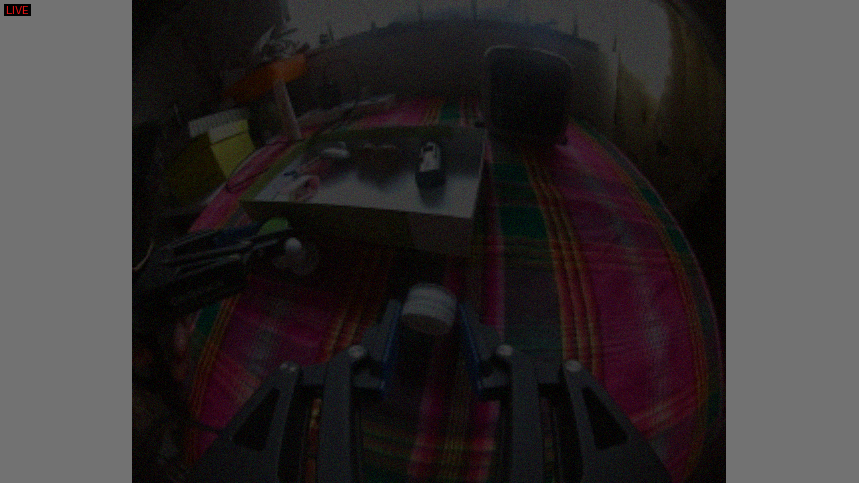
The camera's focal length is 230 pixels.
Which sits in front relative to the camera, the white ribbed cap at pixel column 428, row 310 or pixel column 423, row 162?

the white ribbed cap at pixel column 428, row 310

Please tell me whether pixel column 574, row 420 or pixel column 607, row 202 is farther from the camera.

pixel column 607, row 202

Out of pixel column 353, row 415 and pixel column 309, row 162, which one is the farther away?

pixel column 309, row 162

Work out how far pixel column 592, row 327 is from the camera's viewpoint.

4.3 inches

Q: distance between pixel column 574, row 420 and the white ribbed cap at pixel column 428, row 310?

3.1 inches

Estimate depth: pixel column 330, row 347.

4.7 inches

